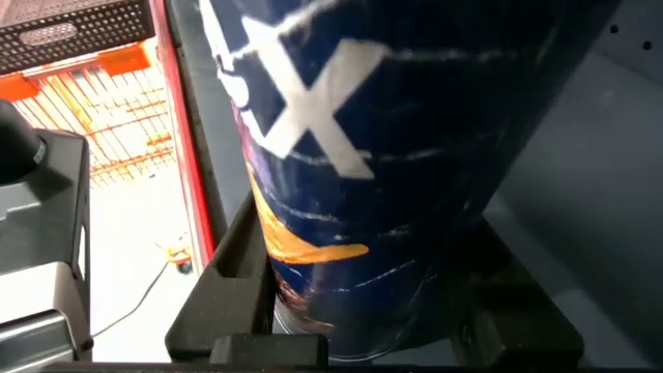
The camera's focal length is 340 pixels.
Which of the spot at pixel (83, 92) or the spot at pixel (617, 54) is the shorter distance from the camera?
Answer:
The spot at pixel (617, 54) is closer to the camera.
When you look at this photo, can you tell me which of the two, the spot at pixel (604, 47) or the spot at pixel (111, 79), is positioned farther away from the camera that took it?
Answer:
I think the spot at pixel (111, 79).
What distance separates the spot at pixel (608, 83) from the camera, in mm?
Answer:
The spot at pixel (608, 83) sits about 242 mm away.
